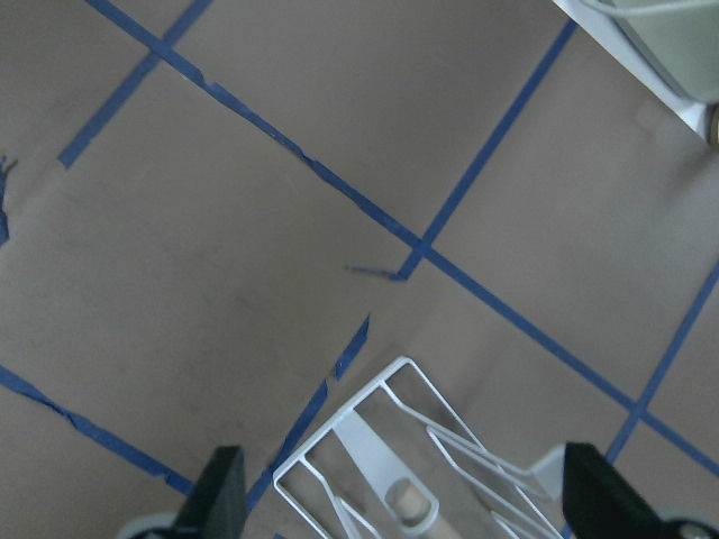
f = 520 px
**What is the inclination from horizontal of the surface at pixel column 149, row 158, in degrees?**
0°

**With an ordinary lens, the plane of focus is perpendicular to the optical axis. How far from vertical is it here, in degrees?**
79°

